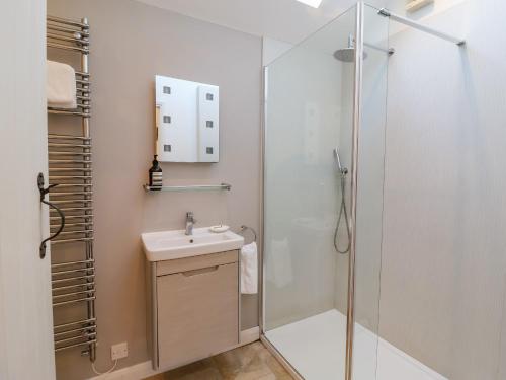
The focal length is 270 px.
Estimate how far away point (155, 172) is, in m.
1.684
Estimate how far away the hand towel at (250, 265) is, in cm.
197.1
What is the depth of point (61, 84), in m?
1.292
